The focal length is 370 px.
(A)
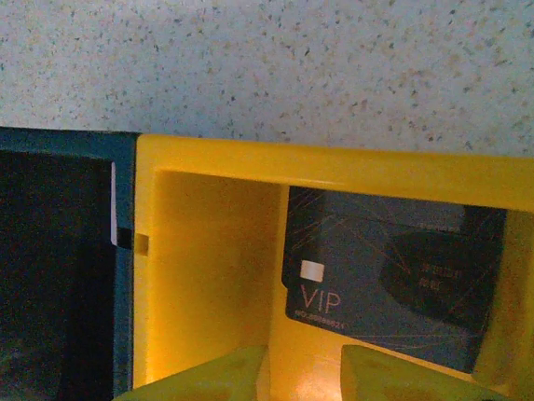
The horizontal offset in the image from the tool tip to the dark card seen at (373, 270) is 3.0 cm right.
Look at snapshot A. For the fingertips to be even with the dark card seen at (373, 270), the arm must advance 6.4 cm.
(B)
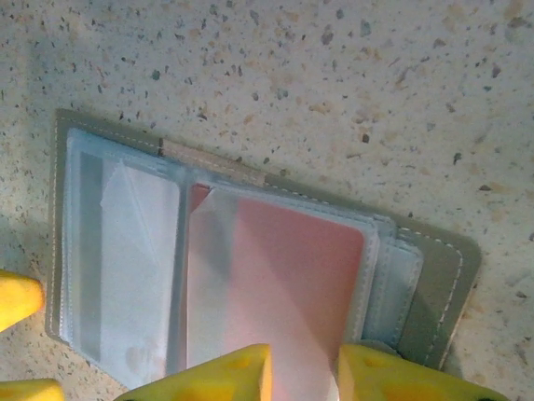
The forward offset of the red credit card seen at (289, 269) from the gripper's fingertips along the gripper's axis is 1.4 cm.
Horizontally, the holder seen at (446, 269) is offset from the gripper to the right.
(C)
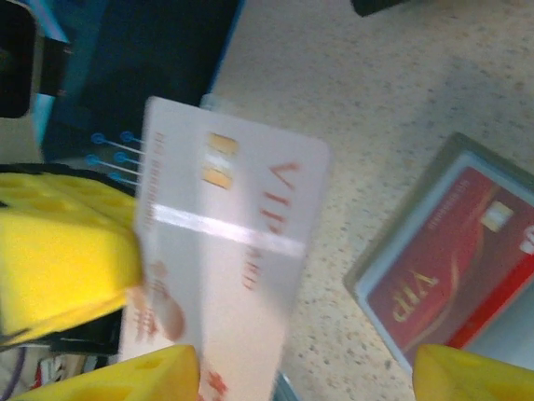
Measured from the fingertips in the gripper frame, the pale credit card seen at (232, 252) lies 1.7 cm left, 3.0 cm up and 0.5 cm forward.
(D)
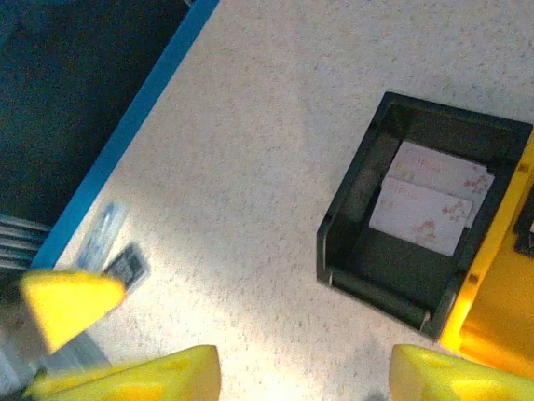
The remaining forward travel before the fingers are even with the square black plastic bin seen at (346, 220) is 23.2 cm.
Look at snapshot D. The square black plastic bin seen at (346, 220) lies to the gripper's right.
